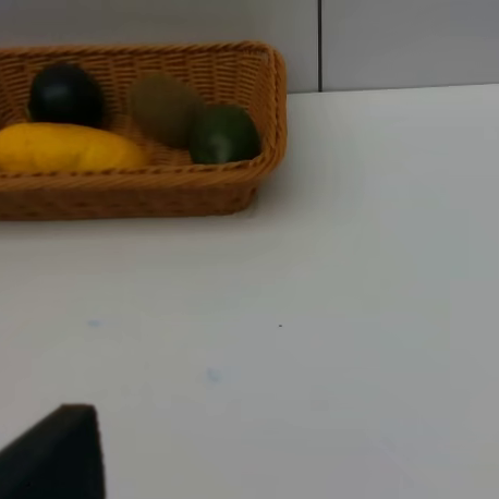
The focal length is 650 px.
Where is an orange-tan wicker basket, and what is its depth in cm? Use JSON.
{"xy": [243, 73], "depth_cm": 60.2}
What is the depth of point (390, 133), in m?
0.587
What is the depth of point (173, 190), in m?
0.479
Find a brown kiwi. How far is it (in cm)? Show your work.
Position in the image: (166, 108)
Edge pixels: (150, 135), (177, 81)
Span in pixels = sqrt((177 - 150)^2 + (135 - 81)^2) = 60 px
Actual span ≈ 5.2 cm
Depth = focal length * actual span / span in pixels = 650 * 5.2 / 60 = 56.3 cm
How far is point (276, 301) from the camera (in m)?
0.454
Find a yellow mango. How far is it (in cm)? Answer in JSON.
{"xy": [23, 146], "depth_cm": 48.7}
